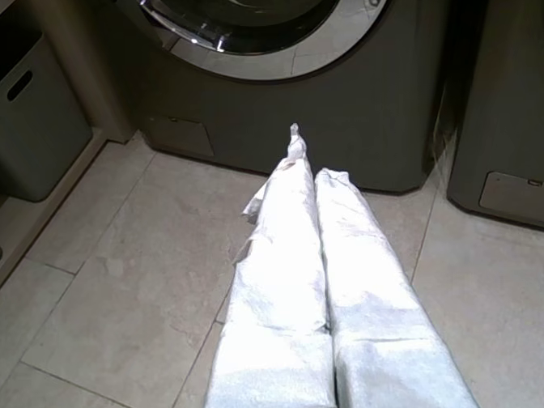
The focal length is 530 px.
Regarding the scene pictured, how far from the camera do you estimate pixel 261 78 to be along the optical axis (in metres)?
0.96

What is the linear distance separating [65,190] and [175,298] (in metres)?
0.44

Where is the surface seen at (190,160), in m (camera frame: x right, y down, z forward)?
(-0.208, -0.110, 1.322)

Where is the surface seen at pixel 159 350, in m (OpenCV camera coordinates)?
(-0.225, 0.291, 1.042)

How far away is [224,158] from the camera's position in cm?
122.9

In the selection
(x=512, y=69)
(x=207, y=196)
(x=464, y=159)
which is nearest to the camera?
(x=512, y=69)

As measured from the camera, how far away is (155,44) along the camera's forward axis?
1003 millimetres

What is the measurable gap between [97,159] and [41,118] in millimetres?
213

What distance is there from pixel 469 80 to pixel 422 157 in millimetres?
215

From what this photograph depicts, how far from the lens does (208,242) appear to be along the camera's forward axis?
117.5cm

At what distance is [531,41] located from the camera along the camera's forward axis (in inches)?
29.90

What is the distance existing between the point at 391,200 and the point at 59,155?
795mm

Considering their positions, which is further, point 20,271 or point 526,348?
point 20,271

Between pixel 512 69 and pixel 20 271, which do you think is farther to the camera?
pixel 20 271

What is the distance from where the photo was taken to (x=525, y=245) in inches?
41.52

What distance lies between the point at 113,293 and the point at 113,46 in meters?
0.52

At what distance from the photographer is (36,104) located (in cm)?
117.6

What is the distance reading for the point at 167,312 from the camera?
1.09m

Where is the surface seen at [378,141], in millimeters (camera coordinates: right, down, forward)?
(204, -123, 1035)

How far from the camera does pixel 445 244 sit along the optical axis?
1078 mm

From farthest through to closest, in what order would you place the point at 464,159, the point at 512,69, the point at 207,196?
the point at 207,196 → the point at 464,159 → the point at 512,69

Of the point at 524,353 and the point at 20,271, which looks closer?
the point at 524,353

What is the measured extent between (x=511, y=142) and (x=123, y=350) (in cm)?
82.7
